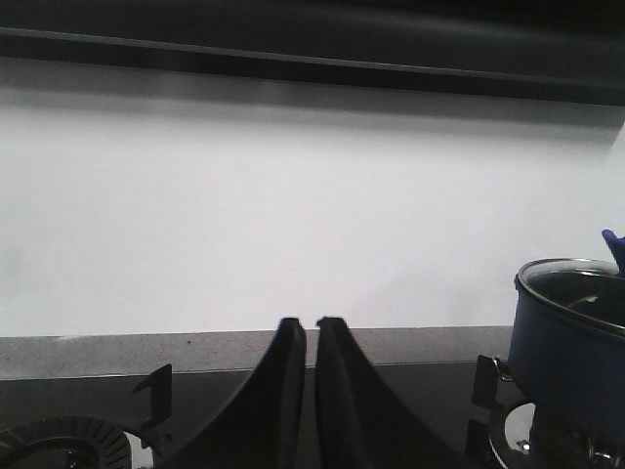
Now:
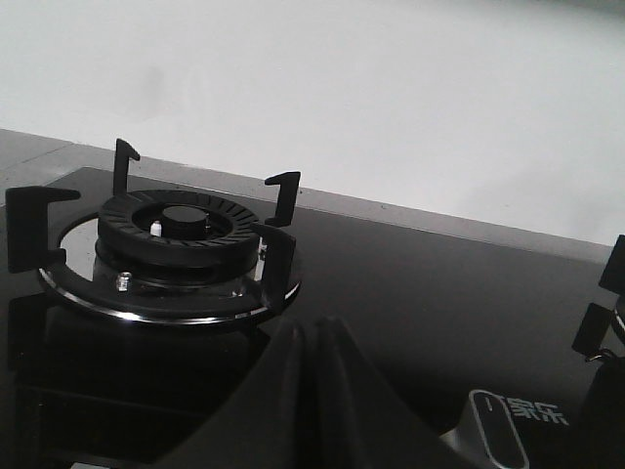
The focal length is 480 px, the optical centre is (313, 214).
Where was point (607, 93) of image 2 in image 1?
[454, 197]
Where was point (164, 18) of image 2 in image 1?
[14, 199]
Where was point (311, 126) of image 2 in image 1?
[189, 273]
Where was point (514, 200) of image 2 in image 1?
[396, 303]
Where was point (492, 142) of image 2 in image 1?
[365, 255]
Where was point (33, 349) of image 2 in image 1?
out of view
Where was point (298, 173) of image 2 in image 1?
[168, 367]
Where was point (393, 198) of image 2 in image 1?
hidden
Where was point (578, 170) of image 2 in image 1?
[445, 266]
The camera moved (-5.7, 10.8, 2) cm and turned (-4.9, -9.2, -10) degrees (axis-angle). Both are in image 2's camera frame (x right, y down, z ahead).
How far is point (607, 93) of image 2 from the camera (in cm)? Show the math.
Same point in image 1: (454, 197)
Lens distortion: small
With the camera's turn undone = (454, 197) rotated by (4.9, 9.2, 10) degrees = (548, 187)
Disparity in y = 187 - 93 = 94 px
Pixels from centre = 187 - 214 = -27 px
Depth = (focal length · move down - pixels from centre · move ahead) / disparity = (480 · 10.8 - (-27) · 2) / 94 = (5184 - (-54)) / 94 = 5238 / 94 = 55.7 cm
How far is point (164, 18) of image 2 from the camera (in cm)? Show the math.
Same point in image 1: (14, 199)
Lens distortion: small
With the camera's turn undone = (14, 199) rotated by (4.9, 9.2, 10) degrees = (119, 119)
Disparity in y = 119 - 18 = 101 px
Pixels from centre = 119 - 214 = -95 px
Depth = (focal length · move down - pixels from centre · move ahead) / disparity = (480 · 10.8 - (-95) · 2) / 101 = (5184 - (-190)) / 101 = 5374 / 101 = 53.2 cm
